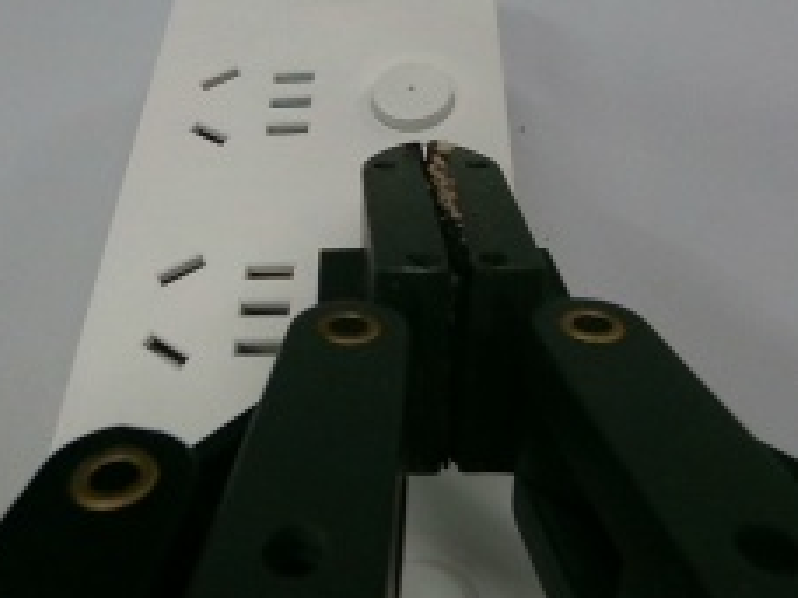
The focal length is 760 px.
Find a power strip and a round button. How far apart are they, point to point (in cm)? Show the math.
Power strip: pixel (327, 64), depth ≈ 14.5 cm
Round button: pixel (407, 96), depth ≈ 13.5 cm
Offset across the image ≈ 1.6 cm
Depth offset = 14.5 - 13.5 = 1.0 cm
Total distance = sqrt(offset across the image^2 + depth offset^2) = sqrt(1.6^2 + 1.0^2) = 1.9 cm
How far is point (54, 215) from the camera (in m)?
0.172
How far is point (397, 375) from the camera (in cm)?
6.5
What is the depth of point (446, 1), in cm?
15.3
